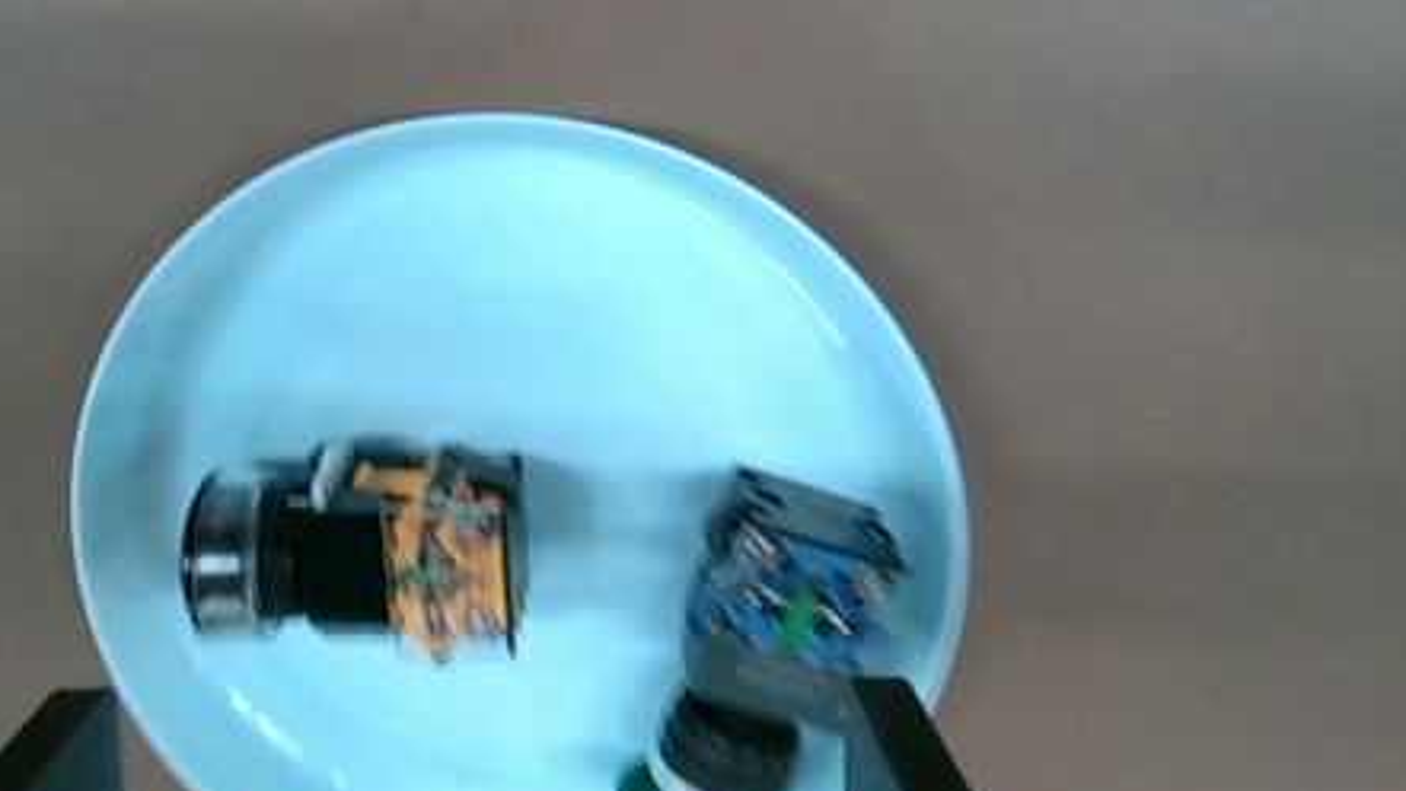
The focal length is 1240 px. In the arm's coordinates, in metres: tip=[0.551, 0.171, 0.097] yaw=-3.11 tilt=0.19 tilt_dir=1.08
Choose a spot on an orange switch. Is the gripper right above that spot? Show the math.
Orange switch: pixel (358, 553)
Where the gripper would land: (564, 413)
Error right in the image ≈ -0.040 m
Error up in the image ≈ -0.019 m
Image right, in the arm's axes = (cos(yaw), sin(yaw)) = (cos(-3.11), sin(-3.11)) = (-1.000, -0.032)
Image up, in the arm's axes = (-sin(yaw), cos(yaw)) = (0.032, -1.000)
Move = error right × image right + error up × image up = -0.040 × (-1.000, -0.032) + (-0.019) × (0.032, -1.000) = (0.039, 0.020) m
New position = tip + move = (0.551, 0.171) + (0.039, 0.020) = (0.590, 0.191) m
Length of the move = √(0.039² + 0.020²) = 0.044 m
Lined up (within 0.02 m)? 0.044 ≥ 0.02, so no
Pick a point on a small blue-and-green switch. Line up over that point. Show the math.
Small blue-and-green switch: pixel (776, 649)
Where the gripper would land: (564, 413)
Error right in the image ≈ 0.043 m
Error up in the image ≈ -0.036 m
Image right, in the arm's axes = (cos(yaw), sin(yaw)) = (cos(-3.11), sin(-3.11)) = (-1.000, -0.032)
Image up, in the arm's axes = (-sin(yaw), cos(yaw)) = (0.032, -1.000)
Move = error right × image right + error up × image up = 0.043 × (-1.000, -0.032) + (-0.036) × (0.032, -1.000) = (-0.044, 0.035) m
New position = tip + move = (0.551, 0.171) + (-0.044, 0.035) = (0.507, 0.206) m
Length of the move = √((-0.044)² + 0.035²) = 0.056 m
Already lined up (within 0.02 m)? 0.056 ≥ 0.02, so no
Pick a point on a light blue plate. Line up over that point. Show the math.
Light blue plate: pixel (495, 263)
Where the gripper would land: (564, 413)
Error right in the image ≈ -0.014 m
Error up in the image ≈ 0.032 m
Image right, in the arm's axes = (cos(yaw), sin(yaw)) = (cos(-3.11), sin(-3.11)) = (-1.000, -0.032)
Image up, in the arm's axes = (-sin(yaw), cos(yaw)) = (0.032, -1.000)
Move = error right × image right + error up × image up = -0.014 × (-1.000, -0.032) + 0.032 × (0.032, -1.000) = (0.015, -0.032) m
New position = tip + move = (0.551, 0.171) + (0.015, -0.032) = (0.566, 0.139) m
Length of the move = √(0.015² + (-0.032)²) = 0.035 m
Already lined up (within 0.02 m)? 0.035 ≥ 0.02, so no
